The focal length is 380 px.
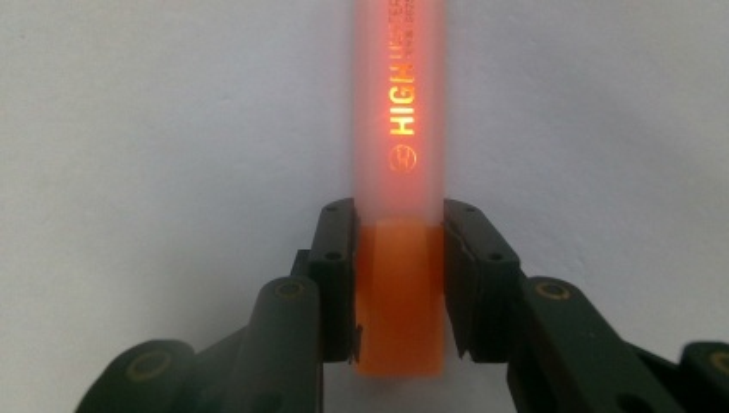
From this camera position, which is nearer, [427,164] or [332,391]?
[427,164]

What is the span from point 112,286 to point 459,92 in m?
0.12

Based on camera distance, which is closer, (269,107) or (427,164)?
(427,164)

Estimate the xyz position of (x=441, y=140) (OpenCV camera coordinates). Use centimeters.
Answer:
(1.7, -1.4, 8.3)

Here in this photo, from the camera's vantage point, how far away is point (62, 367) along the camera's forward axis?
11.0cm

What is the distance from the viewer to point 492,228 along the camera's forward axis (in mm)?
79

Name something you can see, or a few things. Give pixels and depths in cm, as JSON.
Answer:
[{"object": "highlighter", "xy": [399, 129], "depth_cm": 8.1}]

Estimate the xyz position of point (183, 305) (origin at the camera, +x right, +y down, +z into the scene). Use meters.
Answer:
(-0.053, 0.029, 0.110)

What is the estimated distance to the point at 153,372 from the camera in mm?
53

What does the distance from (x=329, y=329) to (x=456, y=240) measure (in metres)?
0.03

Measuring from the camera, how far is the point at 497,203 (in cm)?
11.1

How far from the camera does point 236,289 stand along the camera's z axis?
110mm

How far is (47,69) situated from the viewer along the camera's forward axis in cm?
11.0

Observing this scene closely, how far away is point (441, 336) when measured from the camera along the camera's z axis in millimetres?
81

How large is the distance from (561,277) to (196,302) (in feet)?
0.36

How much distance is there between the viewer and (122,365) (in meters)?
0.05

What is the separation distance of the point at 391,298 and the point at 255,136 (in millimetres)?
64

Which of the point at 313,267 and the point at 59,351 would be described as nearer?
the point at 313,267
